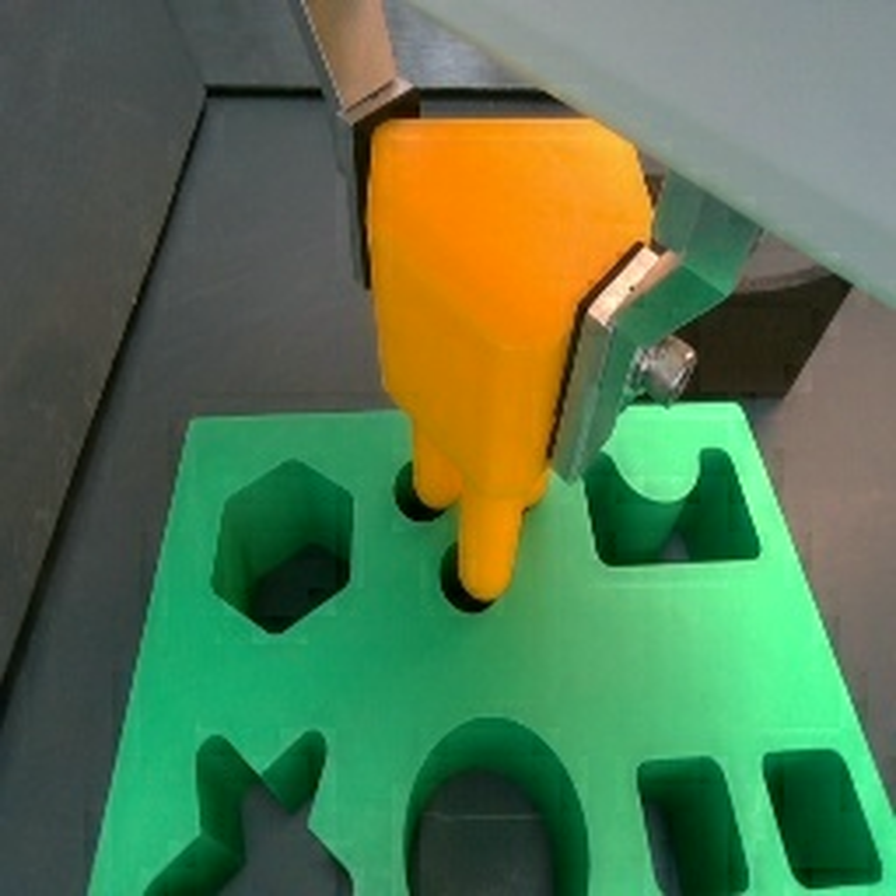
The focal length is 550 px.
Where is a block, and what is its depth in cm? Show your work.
Position in the image: (659, 656)
Endpoints: (141, 651), (831, 651)
Apparent size = 831 - 141 = 690 px
Actual size ≈ 22.9 cm
Depth = focal length × actual size / apparent size = 550 × 22.9 / 690 = 18.3 cm
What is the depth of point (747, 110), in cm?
5.9
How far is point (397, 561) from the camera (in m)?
0.19
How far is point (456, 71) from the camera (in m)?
0.45
